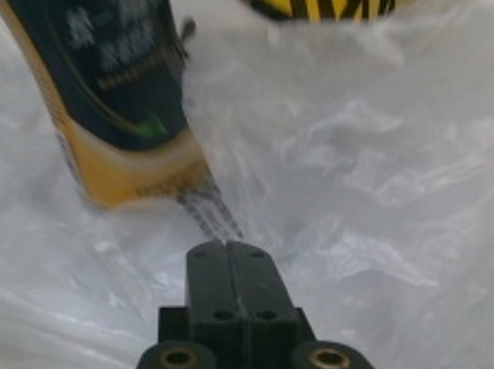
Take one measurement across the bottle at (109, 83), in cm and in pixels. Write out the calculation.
Physical span ≈ 4.7 cm
Edge pixels: (46, 102), (182, 62)
Span in pixels = √((182 - 46)² + (102 - 62)²) = 142 px
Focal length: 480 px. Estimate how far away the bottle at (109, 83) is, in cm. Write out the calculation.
Distance from the camera = focal length · physical span / span in pixels = 480 · 4.7 / 142 = 15.9 cm
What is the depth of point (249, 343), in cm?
8.1
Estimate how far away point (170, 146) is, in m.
0.168
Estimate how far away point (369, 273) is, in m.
0.171
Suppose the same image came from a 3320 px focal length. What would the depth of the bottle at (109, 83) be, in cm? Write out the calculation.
Distance from the camera = focal length · physical span / span in pixels = 3320 · 4.7 / 142 = 109.9 cm
